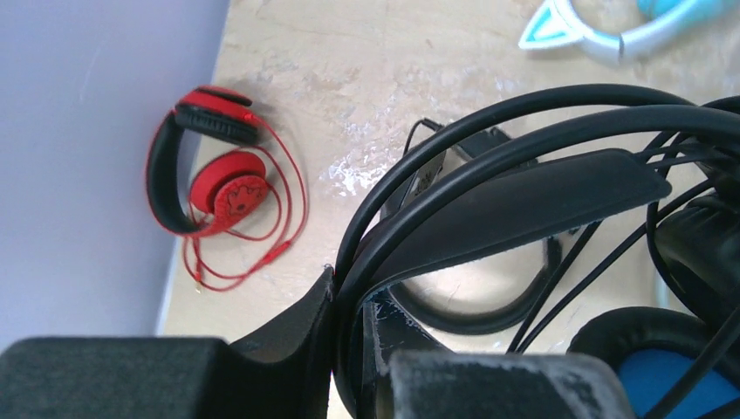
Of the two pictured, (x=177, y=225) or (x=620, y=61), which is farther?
(x=177, y=225)

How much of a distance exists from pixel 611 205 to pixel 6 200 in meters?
0.496

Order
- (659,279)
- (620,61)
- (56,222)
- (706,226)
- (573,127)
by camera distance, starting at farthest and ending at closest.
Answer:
(56,222) > (620,61) > (659,279) > (706,226) > (573,127)

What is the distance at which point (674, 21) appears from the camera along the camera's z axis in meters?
0.284

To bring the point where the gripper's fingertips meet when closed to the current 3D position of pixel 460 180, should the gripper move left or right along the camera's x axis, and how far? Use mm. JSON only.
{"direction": "right", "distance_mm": 30}

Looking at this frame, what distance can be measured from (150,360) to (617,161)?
121mm

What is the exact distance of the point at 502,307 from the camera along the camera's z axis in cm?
34.1

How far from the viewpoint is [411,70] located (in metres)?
0.404

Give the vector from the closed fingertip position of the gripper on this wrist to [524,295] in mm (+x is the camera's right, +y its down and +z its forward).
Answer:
(140, 48, 184)

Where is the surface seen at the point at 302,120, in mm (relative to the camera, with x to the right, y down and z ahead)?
(-87, -109, 445)

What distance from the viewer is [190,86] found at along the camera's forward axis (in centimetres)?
51.2

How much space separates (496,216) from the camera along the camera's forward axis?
0.346 ft

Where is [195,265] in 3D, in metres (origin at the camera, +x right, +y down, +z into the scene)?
(-0.234, 0.068, 0.482)

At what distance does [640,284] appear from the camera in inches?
12.64

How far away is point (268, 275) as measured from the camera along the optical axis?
1.462ft

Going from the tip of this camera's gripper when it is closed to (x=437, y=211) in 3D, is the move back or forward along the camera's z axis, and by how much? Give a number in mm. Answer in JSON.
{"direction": "back", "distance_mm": 46}

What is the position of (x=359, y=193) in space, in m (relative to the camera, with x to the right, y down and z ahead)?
(-0.017, -0.022, 0.414)

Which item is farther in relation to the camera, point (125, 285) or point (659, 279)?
point (125, 285)

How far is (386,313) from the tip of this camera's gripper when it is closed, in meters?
0.049

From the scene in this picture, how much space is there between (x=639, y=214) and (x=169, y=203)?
0.524 meters

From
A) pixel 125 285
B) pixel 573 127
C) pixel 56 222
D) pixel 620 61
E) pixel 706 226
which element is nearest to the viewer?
pixel 573 127

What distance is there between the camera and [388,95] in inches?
16.15

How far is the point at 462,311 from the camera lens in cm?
37.0

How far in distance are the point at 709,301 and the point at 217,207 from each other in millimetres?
387

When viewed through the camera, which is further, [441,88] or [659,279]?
[441,88]

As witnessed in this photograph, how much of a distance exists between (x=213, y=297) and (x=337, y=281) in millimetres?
408

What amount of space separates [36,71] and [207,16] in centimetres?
21.9
